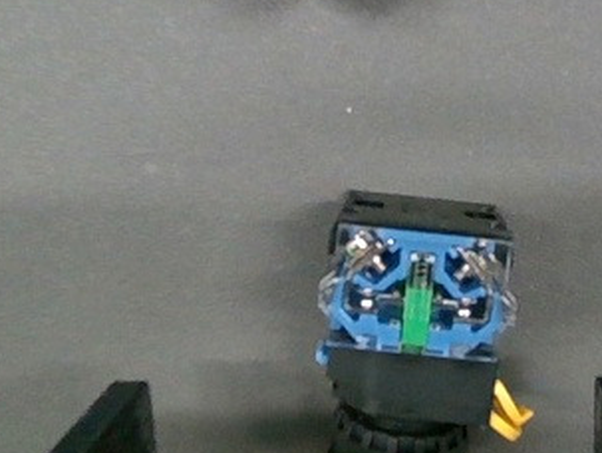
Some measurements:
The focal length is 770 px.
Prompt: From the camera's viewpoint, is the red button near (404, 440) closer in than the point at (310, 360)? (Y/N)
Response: Y

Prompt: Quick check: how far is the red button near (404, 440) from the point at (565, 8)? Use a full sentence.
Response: The Euclidean distance from the red button near (404, 440) to the point at (565, 8) measures 0.093 m.

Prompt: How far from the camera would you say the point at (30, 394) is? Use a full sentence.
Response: The distance between the lens and the point at (30, 394) is 0.190 m.

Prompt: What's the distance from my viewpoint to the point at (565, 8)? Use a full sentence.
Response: Looking through the camera, the point at (565, 8) is about 0.151 m away.

